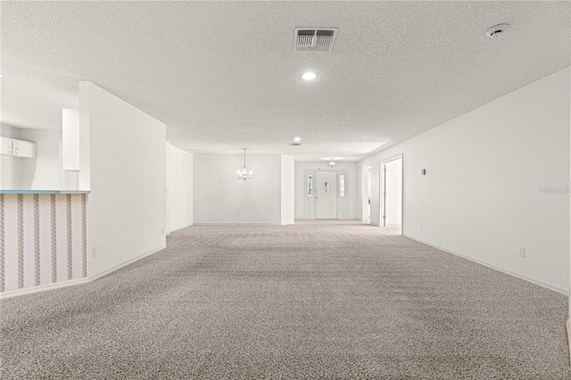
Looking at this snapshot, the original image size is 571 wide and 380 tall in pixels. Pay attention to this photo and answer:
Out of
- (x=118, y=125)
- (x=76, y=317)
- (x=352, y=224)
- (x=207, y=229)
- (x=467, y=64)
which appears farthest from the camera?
(x=352, y=224)

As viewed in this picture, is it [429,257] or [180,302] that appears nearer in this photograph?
[180,302]

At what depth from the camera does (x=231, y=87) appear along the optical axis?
3.93m

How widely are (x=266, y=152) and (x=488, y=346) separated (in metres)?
8.85

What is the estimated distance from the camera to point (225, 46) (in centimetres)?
280

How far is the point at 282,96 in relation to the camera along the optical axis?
429cm

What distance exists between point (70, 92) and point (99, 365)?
151 inches

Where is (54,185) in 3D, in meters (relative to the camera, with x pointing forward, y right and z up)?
(6.68, -5.28, 0.11)

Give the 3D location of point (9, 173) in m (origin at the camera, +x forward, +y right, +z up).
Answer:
(6.30, -5.96, 0.36)

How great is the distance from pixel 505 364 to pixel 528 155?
294 cm

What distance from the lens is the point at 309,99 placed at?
4398 mm

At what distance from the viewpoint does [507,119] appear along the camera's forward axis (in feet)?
13.3

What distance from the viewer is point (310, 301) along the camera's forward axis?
2.92m

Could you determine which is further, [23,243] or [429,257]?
[429,257]

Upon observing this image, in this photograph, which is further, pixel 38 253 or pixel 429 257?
pixel 429 257

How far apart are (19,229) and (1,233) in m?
0.14

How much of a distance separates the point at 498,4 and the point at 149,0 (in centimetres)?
255

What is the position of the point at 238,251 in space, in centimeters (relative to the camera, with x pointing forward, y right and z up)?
(551, -89, -117)

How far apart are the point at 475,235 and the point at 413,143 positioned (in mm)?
3172

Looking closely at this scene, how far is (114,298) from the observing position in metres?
3.02

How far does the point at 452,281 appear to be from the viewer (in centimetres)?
361

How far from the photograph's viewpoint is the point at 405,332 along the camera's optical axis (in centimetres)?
225

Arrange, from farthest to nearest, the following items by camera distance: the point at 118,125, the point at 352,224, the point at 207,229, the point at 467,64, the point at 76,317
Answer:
the point at 352,224, the point at 207,229, the point at 118,125, the point at 467,64, the point at 76,317
